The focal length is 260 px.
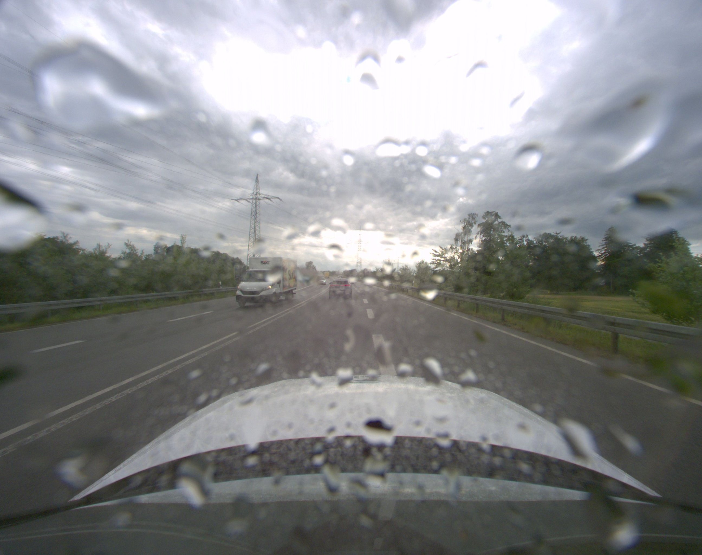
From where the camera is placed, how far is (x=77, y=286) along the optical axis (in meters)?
15.1

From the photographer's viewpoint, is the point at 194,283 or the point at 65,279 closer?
the point at 65,279

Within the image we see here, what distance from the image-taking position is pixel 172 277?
2322 centimetres

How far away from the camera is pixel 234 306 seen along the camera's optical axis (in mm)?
15239

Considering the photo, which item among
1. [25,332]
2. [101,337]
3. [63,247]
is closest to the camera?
[101,337]

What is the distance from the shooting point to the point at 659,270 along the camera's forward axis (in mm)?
9321

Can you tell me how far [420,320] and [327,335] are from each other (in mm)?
3867

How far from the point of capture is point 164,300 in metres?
16.2

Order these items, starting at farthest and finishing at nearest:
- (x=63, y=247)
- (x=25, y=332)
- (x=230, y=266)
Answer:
(x=230, y=266)
(x=63, y=247)
(x=25, y=332)

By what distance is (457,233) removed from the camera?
5576cm

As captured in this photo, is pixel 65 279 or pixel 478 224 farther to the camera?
pixel 478 224

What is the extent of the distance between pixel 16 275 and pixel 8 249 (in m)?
1.56

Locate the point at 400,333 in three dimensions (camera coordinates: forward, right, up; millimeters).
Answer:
(7079, 1197, -1539)

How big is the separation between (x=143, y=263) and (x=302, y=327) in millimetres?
18902

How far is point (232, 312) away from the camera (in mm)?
12493

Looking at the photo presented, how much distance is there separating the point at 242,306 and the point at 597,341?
15.1 metres

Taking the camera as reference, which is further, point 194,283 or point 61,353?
point 194,283

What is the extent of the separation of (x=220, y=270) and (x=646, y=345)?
106 feet

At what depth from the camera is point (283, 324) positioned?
8.86 metres

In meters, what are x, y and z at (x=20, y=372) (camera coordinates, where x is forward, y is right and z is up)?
(4.47, -5.70, -1.62)

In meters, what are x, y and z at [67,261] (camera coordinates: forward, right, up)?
(15.01, -16.50, 0.84)

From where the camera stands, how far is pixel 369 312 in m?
11.6

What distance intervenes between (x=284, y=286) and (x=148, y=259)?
12631 mm
